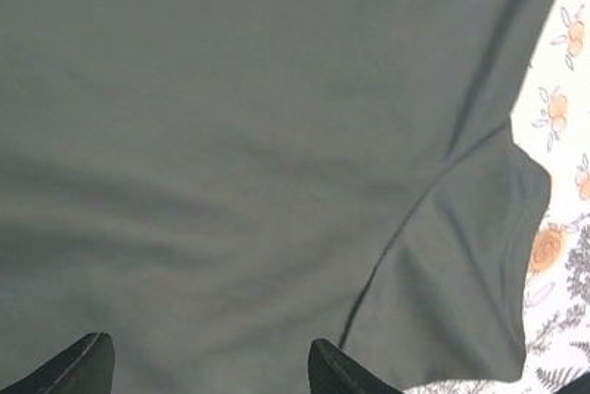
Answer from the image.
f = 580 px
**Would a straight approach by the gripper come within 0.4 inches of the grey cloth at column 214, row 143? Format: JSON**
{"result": false}

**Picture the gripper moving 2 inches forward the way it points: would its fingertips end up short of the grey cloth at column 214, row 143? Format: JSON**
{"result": true}

